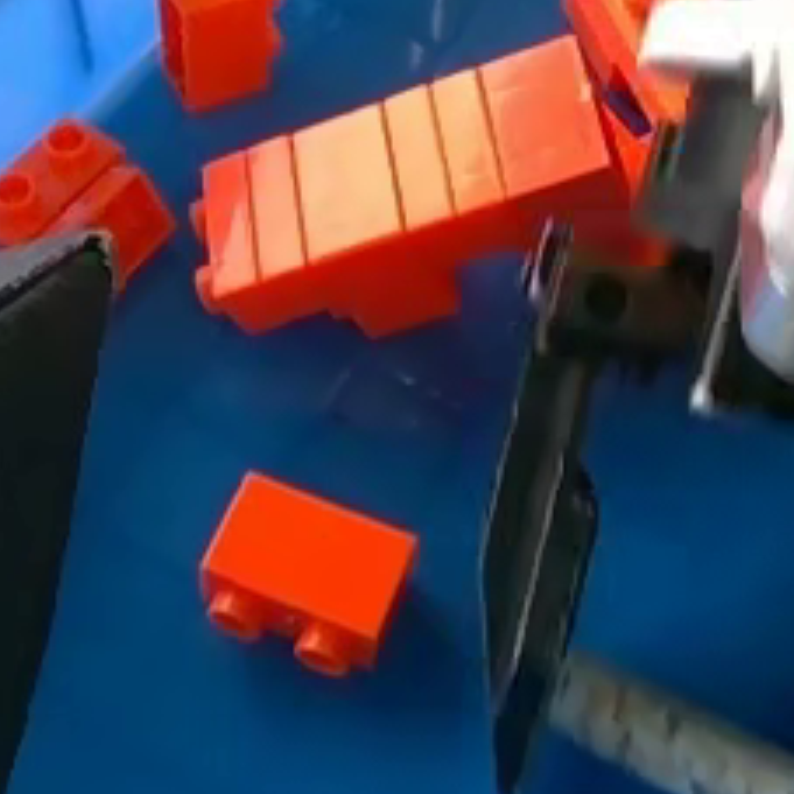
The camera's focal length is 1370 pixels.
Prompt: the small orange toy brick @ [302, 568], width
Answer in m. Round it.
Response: roughly 0.03 m

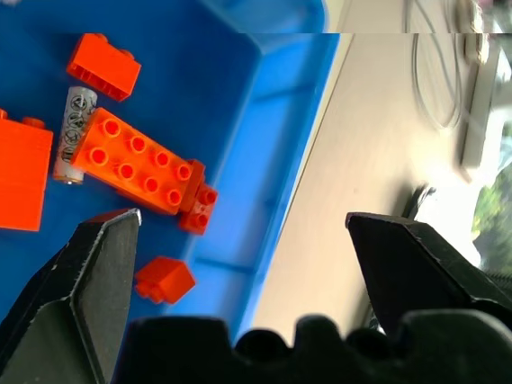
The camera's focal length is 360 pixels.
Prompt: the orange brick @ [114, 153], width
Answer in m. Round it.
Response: roughly 0.03 m

